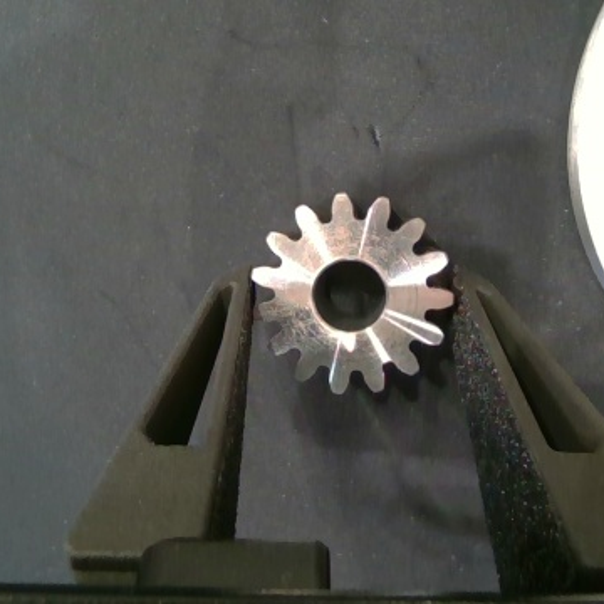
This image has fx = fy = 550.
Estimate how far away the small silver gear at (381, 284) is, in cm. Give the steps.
Physical size ~ 4.1 cm
Endpoints: (270, 321), (447, 263)
Size in pixels = sqrt((447 - 270)**2 + (321 - 263)**2) = 186 px
Depth = focal length * physical size / size in pixels = 550 * 4.1 / 186 = 12.1 cm
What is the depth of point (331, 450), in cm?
14.4
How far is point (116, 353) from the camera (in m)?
0.148
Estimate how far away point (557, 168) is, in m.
0.126
